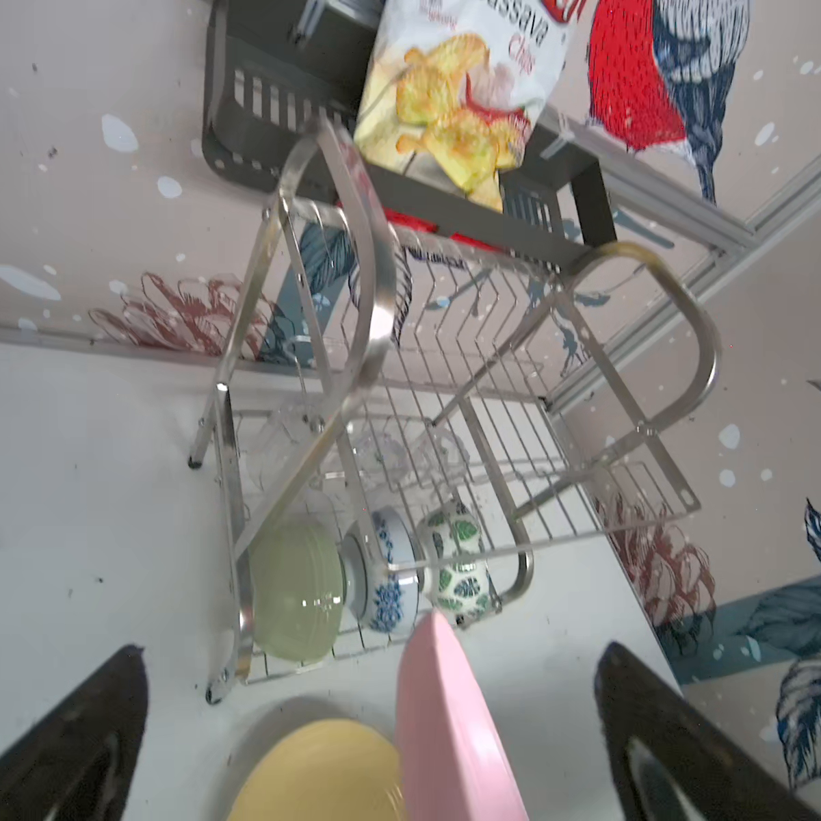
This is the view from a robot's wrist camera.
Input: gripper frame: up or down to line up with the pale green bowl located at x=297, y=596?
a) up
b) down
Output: b)
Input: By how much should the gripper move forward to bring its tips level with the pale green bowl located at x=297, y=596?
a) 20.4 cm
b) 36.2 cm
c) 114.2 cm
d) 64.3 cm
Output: a)
